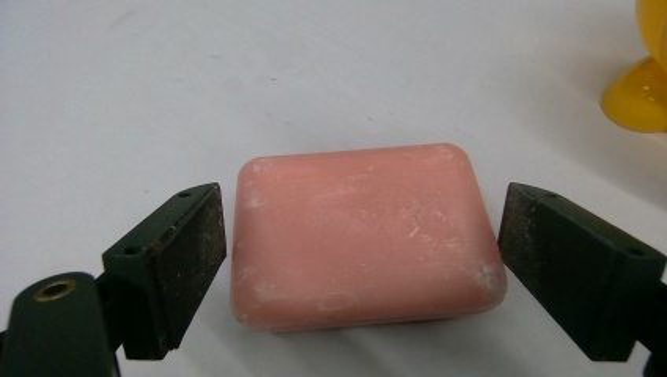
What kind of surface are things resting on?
They are resting on a plain, smooth white surface.

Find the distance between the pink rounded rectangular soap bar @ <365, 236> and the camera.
85 millimetres

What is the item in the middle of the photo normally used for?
Washing hands or body

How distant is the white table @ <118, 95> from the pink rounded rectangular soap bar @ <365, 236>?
154 millimetres

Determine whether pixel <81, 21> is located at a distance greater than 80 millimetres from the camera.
yes

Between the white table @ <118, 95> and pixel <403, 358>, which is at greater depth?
the white table @ <118, 95>

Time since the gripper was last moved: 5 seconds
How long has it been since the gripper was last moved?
5 seconds

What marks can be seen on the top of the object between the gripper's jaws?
It has pale, whitish scuffs and scratches on its surface.

